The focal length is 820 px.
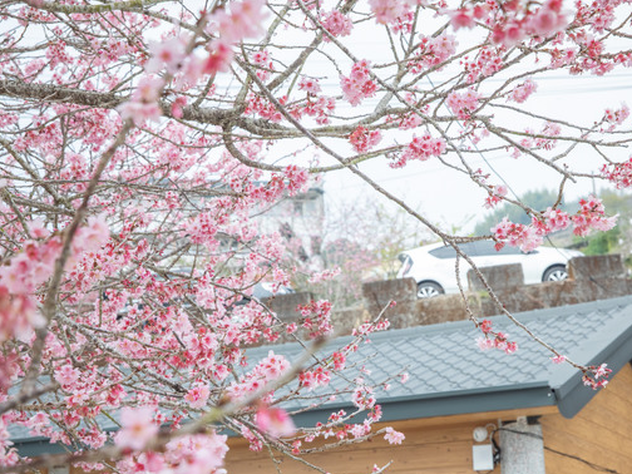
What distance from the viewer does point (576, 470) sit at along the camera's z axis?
5.37 metres

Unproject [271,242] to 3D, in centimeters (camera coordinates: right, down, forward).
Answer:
(-28, 4, 518)

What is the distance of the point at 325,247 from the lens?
73.6 feet

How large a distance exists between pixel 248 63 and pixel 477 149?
1.02 metres

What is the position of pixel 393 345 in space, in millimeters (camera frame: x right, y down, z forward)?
(658, 926, 7004)

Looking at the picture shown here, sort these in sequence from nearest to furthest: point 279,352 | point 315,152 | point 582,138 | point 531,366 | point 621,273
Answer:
point 582,138, point 531,366, point 315,152, point 279,352, point 621,273

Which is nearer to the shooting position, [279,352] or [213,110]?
[213,110]

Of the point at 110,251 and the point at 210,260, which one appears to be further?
the point at 210,260

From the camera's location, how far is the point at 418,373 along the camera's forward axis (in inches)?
223

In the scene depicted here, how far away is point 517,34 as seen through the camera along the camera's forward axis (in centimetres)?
207

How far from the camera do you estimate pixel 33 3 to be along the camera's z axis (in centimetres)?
230

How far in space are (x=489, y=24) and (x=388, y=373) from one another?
3411mm

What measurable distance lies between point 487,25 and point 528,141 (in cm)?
138

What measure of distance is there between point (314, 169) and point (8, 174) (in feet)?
3.91

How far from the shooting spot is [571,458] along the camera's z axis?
5.34 meters

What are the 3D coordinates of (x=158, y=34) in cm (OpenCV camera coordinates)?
(-104, -134, 552)

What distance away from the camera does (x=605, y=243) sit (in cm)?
2379

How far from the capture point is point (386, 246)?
2145cm

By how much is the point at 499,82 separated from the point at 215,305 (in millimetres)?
1803

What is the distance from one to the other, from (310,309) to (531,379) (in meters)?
1.36

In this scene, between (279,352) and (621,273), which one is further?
(621,273)

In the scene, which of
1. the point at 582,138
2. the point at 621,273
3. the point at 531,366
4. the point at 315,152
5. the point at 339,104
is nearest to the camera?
the point at 582,138

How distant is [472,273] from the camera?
11.9 meters
